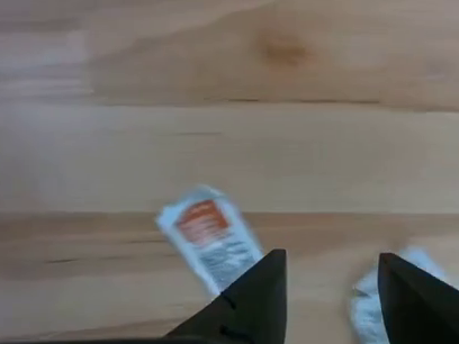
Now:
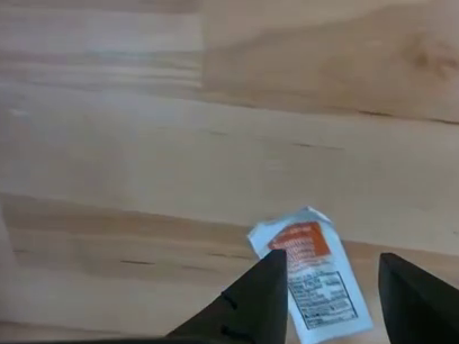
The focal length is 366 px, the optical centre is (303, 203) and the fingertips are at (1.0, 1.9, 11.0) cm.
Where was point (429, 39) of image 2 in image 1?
[273, 35]
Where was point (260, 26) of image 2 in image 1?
[135, 36]
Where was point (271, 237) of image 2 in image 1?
[176, 218]
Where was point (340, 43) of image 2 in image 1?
[202, 44]
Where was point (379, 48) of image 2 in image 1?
[234, 46]
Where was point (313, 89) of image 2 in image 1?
[188, 85]
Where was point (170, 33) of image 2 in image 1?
[55, 48]
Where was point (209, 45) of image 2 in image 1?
[93, 56]
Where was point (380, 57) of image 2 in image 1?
[236, 54]
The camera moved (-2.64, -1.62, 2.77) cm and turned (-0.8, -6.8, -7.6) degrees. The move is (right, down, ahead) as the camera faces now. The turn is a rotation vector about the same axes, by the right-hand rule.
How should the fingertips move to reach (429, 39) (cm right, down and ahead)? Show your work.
Same point in image 1: (273, 35)
Lens distortion: small
Corrected for the turn = (273, 35) rotated by (0.8, 6.8, 7.6) degrees = (339, 29)
Disparity in x = 339 − 429 = -90 px
Pixels from centre = 339 − 303 = 36 px
Depth = (focal length × move right − pixels from centre × move ahead) ÷ disparity = (366 × (-2.64) − 36 × 2.77) ÷ (-90) = (-966.24 − 99.72) ÷ (-90) = -1065.96 ÷ (-90) = 11.8 cm
Right of the camera = (x − centre x) × depth ÷ focal length = (429 − 303) × 11.8 ÷ 366 = 4.1 cm
Down from the camera = (y − centre y) × depth ÷ focal length = (39 − 203) × 11.8 ÷ 366 = -5.3 cm
From the fingertips = (right, down, depth) − fingertips = (4.1, -5.3, 11.8) − (1.0, 1.9, 11.0) = (3.1, -7.2, 0.8) cm
Between the fingers? no
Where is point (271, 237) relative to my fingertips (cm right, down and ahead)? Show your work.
Same point in image 1: (176, 218)
Lens distortion: small
Corrected for the turn = (176, 218) rotated by (0.8, 6.8, 7.6) degrees = (222, 199)
Disparity in x = 222 − 271 = -49 px
Pixels from centre = 222 − 303 = -81 px
Depth = (focal length × move right − pixels from centre × move ahead) ÷ disparity = (366 × (-2.64) − (-81) × 2.77) ÷ (-49) = (-966.24 − (-224.37)) ÷ (-49) = -741.87 ÷ (-49) = 15.1 cm
Right of the camera = (x − centre x) × depth ÷ focal length = (271 − 303) × 15.1 ÷ 366 = -1.3 cm
Down from the camera = (y − centre y) × depth ÷ focal length = (237 − 203) × 15.1 ÷ 366 = 1.4 cm
From the fingertips = (right, down, depth) − fingertips = (-1.3, 1.4, 15.1) − (1.0, 1.9, 11.0) = (-2.3, -0.5, 4.1) cm
Between the fingers? no
